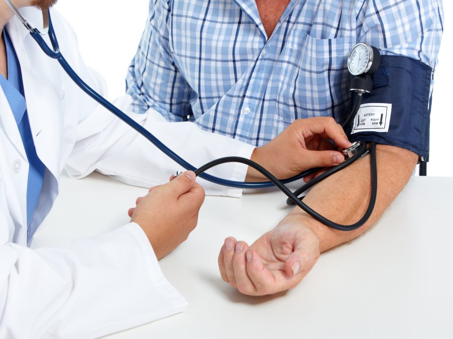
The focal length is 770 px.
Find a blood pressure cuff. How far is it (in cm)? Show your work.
Pixel: (402, 109)
Endpoints: (389, 144), (407, 57)
Span in pixels = √((407 - 389)² + (144 - 57)²) = 89 px
True span ≈ 14.1 cm
Distance from the camera = focal length · true span / span in pixels = 770 · 14.1 / 89 = 122.0 cm
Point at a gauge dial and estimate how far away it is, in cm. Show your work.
Pixel: (360, 59)
Endpoints: (354, 75), (366, 44)
Span in pixels = √((366 - 354)² + (75 - 44)²) = 33 px
True span ≈ 5.3 cm
Distance from the camera = focal length · true span / span in pixels = 770 · 5.3 / 33 = 123.7 cm
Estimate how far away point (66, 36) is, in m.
1.29
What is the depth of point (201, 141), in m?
1.32
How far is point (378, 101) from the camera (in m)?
1.23
